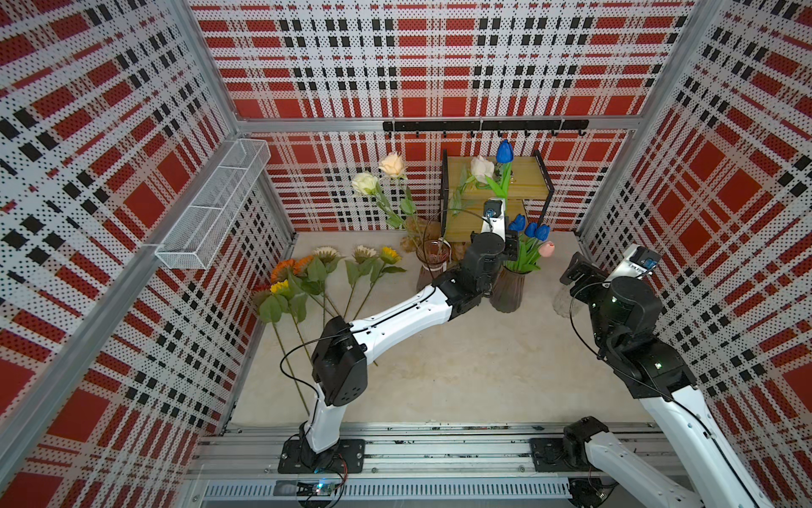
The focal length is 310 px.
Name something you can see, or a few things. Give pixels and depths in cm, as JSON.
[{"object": "pale green rose", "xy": [365, 182], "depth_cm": 80.1}, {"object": "dark pink ribbed vase", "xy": [508, 300], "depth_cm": 96.1}, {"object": "pink tulip", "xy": [546, 249], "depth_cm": 76.9}, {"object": "cream rose", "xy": [393, 164], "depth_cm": 78.0}, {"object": "black hook rail", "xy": [554, 125], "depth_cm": 90.6}, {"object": "yellow daisy flower", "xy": [388, 255], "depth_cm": 110.2}]
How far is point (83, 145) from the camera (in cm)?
52.0
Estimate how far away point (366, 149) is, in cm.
100.8
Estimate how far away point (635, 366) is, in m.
0.45
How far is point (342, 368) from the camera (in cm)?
46.8
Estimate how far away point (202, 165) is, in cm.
79.8
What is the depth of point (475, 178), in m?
0.82
